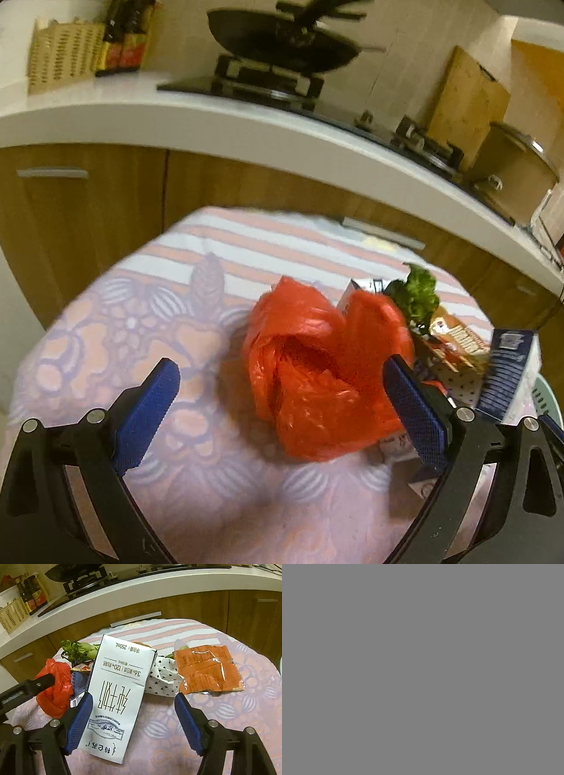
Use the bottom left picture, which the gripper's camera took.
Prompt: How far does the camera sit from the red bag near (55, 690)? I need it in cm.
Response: 17.3 cm

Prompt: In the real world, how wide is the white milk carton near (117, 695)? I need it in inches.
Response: 2.1 in

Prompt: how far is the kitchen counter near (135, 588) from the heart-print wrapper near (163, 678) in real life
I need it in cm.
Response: 24.5 cm

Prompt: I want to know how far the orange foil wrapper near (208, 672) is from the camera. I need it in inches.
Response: 7.4 in

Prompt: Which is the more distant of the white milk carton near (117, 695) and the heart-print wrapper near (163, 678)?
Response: The heart-print wrapper

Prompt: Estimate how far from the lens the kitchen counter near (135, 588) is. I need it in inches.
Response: 12.2 in

